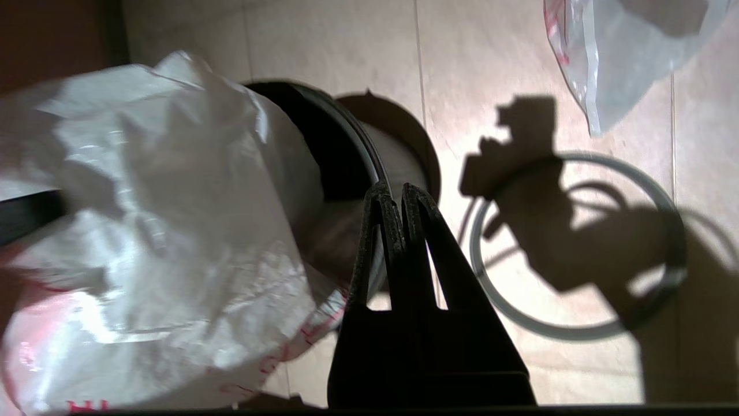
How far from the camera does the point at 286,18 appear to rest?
614 mm

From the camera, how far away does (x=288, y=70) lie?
0.63m

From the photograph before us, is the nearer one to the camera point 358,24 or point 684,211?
point 684,211

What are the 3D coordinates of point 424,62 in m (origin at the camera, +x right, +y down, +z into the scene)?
(0.077, -0.213, 0.543)

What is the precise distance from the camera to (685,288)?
1.497 ft

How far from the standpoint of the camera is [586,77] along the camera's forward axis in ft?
1.45

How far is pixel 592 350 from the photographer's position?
50.6cm

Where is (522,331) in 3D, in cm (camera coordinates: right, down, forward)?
(21.9, 17.8, 53.7)

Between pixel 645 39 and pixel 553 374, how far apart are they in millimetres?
440

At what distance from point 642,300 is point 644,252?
0.207ft

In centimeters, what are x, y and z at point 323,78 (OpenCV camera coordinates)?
(-7.8, -21.2, 60.6)

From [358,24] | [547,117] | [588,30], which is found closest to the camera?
[588,30]

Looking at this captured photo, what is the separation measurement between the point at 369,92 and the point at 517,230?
30.3 cm

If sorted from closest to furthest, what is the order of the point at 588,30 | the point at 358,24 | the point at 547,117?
the point at 588,30 < the point at 547,117 < the point at 358,24

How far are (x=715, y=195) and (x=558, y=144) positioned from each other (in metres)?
0.18

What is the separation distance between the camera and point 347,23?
57.7cm

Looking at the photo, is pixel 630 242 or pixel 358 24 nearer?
pixel 630 242

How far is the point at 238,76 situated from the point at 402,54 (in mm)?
309

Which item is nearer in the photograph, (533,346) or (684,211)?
(684,211)

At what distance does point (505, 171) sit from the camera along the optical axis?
1.710ft

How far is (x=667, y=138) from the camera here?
0.45m

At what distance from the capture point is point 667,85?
1.447 ft

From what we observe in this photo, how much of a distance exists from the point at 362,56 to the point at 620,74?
346mm
